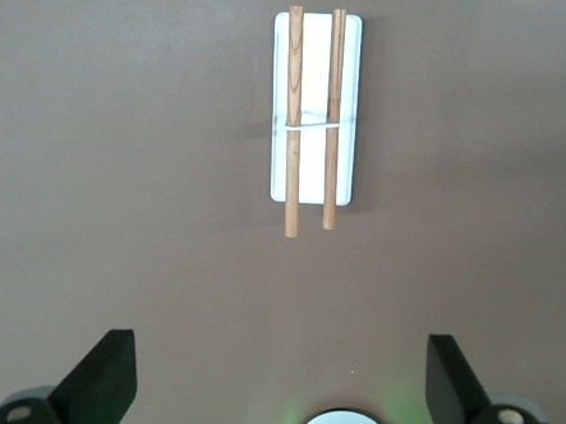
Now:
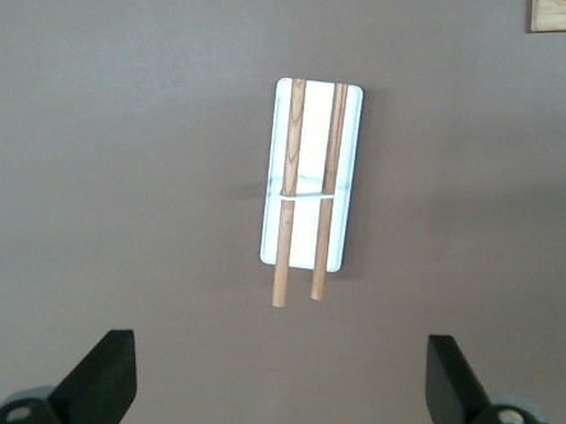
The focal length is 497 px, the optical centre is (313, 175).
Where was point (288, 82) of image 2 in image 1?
[285, 16]
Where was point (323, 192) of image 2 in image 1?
[328, 121]
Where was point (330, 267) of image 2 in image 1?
[340, 200]
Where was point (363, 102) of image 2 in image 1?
[363, 32]
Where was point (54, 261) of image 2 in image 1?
[70, 213]
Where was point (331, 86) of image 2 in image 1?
[329, 15]
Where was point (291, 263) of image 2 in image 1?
[301, 197]
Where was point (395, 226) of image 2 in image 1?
[402, 156]
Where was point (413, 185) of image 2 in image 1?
[418, 113]
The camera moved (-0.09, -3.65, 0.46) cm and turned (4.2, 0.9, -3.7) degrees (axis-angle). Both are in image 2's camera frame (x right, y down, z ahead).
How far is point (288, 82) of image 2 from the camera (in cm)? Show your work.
Same point in image 1: (285, 16)
Lens distortion: small
With the camera's turn undone = (285, 16) rotated by (-4.2, -0.9, 3.7) degrees = (287, 53)
Parallax in y = 53 - 82 = -29 px
Pixels from centre = 53 - 175 = -122 px
Depth = (focal length * move down - pixels from centre * move ahead) / parallax = (497 * (-3.65) - (-122) * 0.46) / (-29) = (-1814.05 - (-56.12)) / (-29) = -1757.93 / (-29) = 60.6 cm
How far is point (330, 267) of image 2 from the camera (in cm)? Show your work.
Same point in image 1: (340, 200)
Lens distortion: small
With the camera's turn undone = (340, 200) rotated by (-4.2, -0.9, 3.7) degrees = (329, 238)
Parallax in y = 238 - 267 = -29 px
Pixels from centre = 238 - 175 = 63 px
Depth = (focal length * move down - pixels from centre * move ahead) / parallax = (497 * (-3.65) - 63 * 0.46) / (-29) = (-1814.05 - 28.98) / (-29) = -1843.03 / (-29) = 63.6 cm
